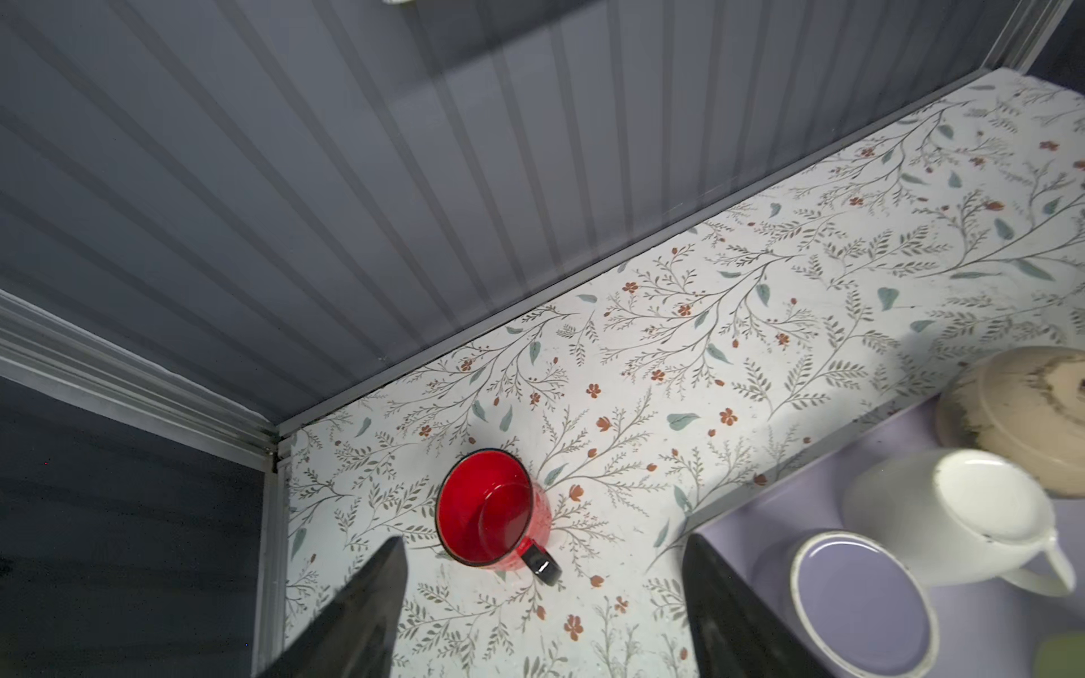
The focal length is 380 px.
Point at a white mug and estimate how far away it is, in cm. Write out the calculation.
Location: (955, 509)
Edges: (955, 583), (967, 449)
Size in the image = √((967 − 955)² + (583 − 449)²) = 135 px
True size ≈ 8.8 cm
Depth = focal length × true size ÷ size in the image = 380 × 8.8 ÷ 135 = 24.8 cm
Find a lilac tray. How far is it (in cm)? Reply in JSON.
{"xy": [766, 528], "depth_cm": 33.1}
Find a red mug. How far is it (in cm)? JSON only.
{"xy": [491, 502], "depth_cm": 39.6}
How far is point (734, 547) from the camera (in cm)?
33.0
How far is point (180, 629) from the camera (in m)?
0.380
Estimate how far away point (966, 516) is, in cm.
22.5
